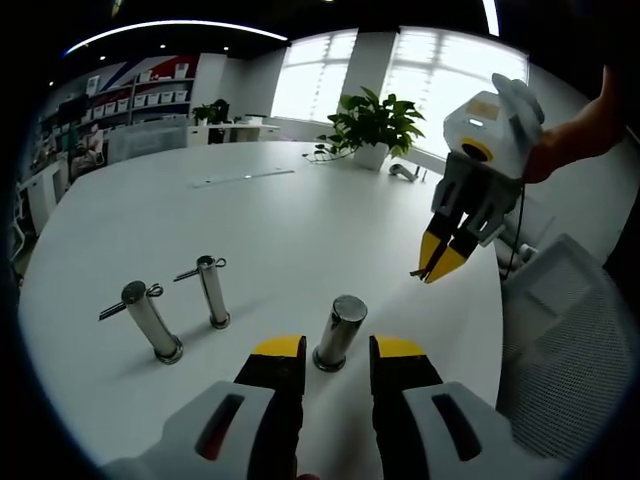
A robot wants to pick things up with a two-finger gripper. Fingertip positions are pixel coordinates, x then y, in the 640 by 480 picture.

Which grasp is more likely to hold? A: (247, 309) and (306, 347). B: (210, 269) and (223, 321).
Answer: B

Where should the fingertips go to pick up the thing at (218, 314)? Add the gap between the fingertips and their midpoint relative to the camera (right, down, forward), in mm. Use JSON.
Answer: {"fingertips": [[198, 280], [206, 313]], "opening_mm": 34, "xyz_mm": [-95, 37, 127]}

